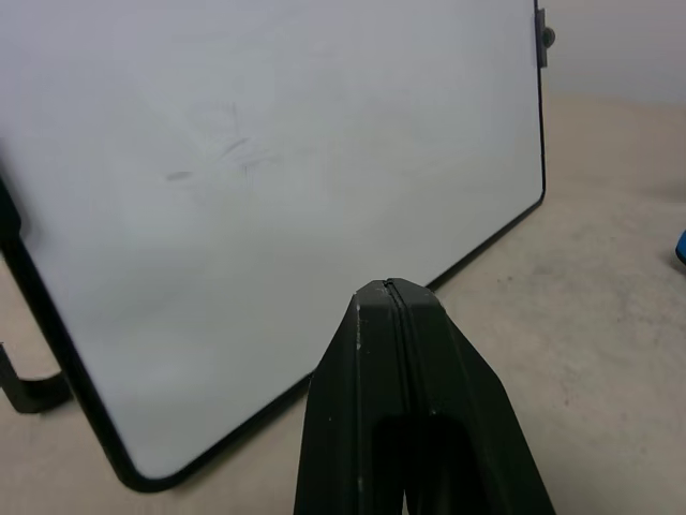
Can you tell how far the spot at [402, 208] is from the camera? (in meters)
0.191m.
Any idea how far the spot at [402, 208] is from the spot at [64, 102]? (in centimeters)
13.1cm.
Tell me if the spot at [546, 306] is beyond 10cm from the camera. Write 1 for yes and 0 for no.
1
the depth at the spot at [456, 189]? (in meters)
0.221m.
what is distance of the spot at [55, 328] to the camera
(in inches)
4.3in.
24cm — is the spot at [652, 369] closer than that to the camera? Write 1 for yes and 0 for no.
1
